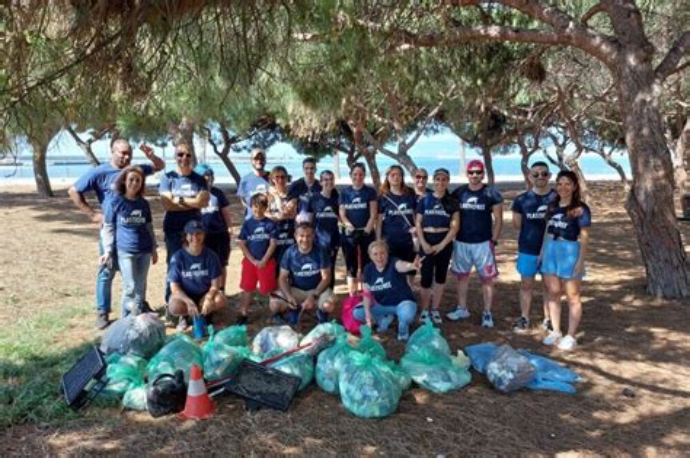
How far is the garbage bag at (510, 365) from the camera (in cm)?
352.5
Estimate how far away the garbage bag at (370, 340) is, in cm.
363.3
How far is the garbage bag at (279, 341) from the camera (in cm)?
384.2
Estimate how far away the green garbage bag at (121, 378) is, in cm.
338.9
